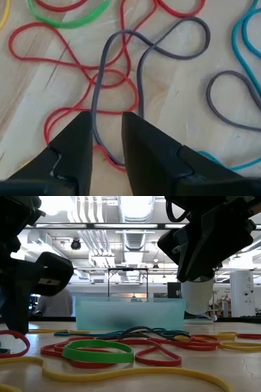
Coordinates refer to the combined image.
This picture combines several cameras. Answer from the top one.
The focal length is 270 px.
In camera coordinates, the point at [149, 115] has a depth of 7.4 inches.
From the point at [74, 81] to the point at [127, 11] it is 2.6 inches.
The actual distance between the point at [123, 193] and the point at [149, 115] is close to 2.1 inches.
